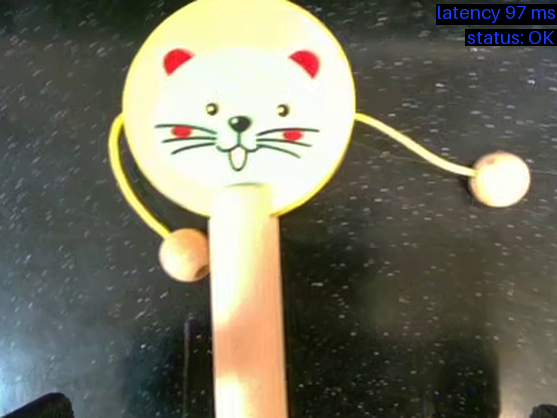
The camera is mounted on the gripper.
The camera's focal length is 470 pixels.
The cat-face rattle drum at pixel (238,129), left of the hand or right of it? Left, as far as I can tell.
